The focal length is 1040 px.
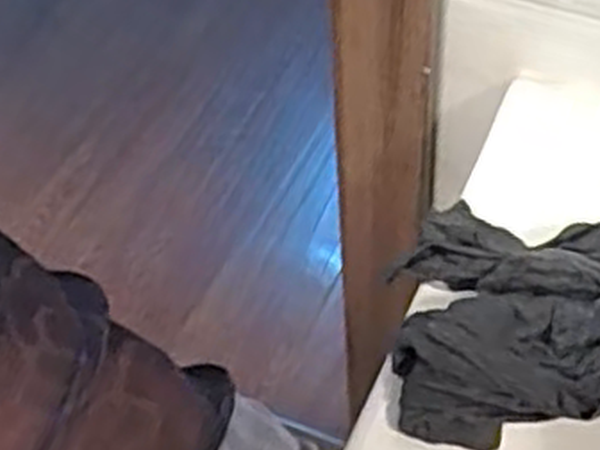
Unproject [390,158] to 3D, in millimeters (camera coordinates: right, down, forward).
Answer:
(56, -42, 641)

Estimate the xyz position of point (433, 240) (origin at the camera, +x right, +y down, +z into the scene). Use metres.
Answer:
(0.061, 0.007, 0.475)

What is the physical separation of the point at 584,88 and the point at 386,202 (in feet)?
0.530

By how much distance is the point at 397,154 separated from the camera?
0.637 metres

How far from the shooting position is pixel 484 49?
1.864ft

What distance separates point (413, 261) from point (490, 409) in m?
0.083

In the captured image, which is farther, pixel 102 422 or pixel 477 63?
pixel 477 63

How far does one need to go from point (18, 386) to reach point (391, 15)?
1.254 ft

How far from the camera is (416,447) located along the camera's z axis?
432 millimetres

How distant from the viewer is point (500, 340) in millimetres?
426

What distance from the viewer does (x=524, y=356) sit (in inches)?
16.74

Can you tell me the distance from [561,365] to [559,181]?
197 millimetres

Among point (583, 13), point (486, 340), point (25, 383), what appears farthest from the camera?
point (583, 13)

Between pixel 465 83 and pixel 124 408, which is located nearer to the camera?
pixel 124 408

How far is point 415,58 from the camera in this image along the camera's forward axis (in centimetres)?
57.5

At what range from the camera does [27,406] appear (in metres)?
0.223

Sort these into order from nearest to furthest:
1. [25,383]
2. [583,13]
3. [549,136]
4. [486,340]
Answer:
1. [25,383]
2. [486,340]
3. [583,13]
4. [549,136]

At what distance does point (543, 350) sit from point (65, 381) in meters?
0.249

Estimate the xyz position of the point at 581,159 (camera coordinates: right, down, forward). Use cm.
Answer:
(16.2, -3.7, 58.4)

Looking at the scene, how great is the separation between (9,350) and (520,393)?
254mm

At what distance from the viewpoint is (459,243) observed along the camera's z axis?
46.7cm

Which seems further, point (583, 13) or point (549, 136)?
point (549, 136)

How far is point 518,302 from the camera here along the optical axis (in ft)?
1.445
